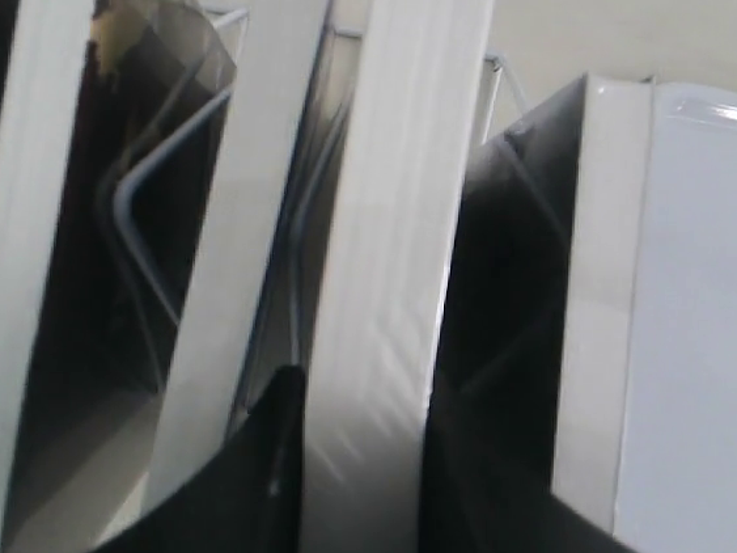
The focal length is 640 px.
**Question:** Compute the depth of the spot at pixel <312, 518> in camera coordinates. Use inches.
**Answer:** 2.8

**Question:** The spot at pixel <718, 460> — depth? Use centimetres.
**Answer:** 31.6

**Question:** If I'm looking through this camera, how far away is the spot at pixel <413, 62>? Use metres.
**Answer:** 0.094

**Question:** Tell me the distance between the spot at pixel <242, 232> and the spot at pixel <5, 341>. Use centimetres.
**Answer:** 7.1

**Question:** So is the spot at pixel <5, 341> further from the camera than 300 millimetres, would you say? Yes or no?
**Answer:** no

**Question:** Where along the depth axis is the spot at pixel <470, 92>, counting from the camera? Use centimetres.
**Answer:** 9.6

